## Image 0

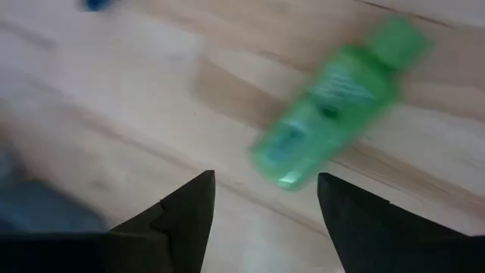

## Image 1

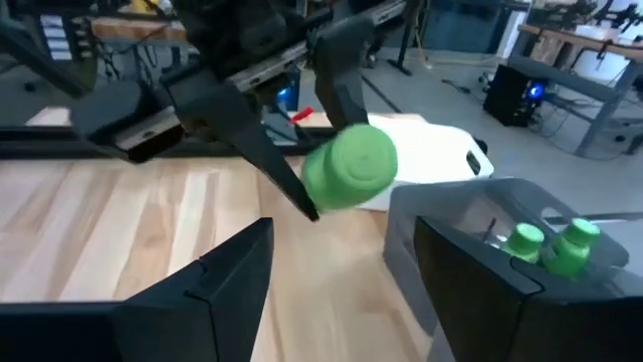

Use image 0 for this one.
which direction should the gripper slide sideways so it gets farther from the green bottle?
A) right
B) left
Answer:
B
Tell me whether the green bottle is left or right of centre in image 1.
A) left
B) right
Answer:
B
